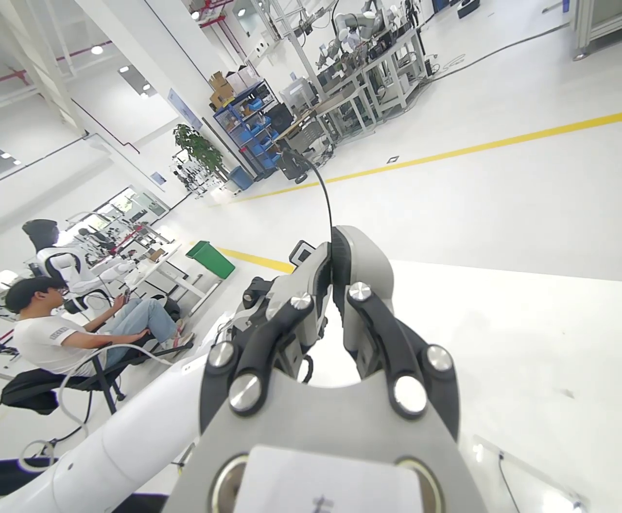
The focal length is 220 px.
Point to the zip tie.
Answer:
[325,194]

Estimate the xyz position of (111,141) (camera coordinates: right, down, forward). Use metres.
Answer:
(-5.767, -2.598, 5.724)

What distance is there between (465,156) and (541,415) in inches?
80.86

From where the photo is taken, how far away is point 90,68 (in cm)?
546.5

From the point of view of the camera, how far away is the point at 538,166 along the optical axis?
1387 mm

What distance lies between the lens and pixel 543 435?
0.262 m

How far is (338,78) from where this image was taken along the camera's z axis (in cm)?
390.2

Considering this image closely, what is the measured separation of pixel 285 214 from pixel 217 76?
149.00 inches

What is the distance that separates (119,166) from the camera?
19.207ft

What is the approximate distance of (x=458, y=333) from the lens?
38.3 cm

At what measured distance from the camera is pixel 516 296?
1.233 feet

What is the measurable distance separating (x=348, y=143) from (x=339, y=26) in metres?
1.471

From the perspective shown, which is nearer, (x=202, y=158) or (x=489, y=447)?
(x=489, y=447)

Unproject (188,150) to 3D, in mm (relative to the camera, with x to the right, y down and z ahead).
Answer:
(-3545, -2238, 5426)

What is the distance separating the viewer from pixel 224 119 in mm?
5052

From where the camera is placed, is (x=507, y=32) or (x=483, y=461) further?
(x=507, y=32)

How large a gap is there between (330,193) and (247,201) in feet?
9.155

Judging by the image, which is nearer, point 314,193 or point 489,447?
point 489,447
